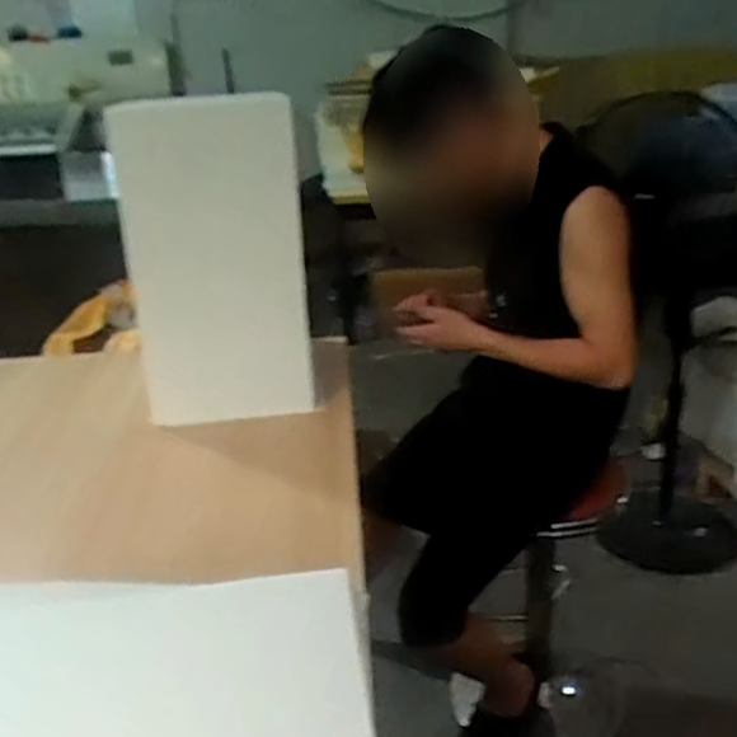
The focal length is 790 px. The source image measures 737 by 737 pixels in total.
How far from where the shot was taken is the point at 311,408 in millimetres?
1298

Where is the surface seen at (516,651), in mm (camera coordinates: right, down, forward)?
(323, 616, 1712)

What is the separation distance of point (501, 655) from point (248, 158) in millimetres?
1050

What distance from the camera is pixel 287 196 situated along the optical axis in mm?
1164

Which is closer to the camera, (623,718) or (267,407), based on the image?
(267,407)

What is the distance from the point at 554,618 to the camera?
176.0 cm

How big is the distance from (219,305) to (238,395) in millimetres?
169

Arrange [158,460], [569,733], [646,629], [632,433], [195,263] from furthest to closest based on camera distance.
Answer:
1. [632,433]
2. [646,629]
3. [569,733]
4. [195,263]
5. [158,460]

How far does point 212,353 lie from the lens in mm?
1317

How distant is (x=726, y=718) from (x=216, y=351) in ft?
4.201

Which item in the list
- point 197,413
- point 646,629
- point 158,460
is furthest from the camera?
point 646,629

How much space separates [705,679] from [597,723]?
36.2 cm

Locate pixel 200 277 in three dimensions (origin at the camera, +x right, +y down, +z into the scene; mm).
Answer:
(-269, -145, 1254)

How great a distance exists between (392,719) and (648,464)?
4.189 ft

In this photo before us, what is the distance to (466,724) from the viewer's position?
165.8cm

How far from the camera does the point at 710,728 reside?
5.269ft

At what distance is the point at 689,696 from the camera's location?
5.500ft

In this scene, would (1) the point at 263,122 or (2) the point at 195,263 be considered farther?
(2) the point at 195,263

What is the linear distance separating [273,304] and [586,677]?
108.4cm

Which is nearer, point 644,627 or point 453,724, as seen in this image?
point 453,724

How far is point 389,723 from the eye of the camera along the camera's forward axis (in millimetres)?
1630

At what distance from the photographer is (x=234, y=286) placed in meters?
1.251

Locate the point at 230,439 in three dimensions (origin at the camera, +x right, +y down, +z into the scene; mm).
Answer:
(-215, 110, 1223)
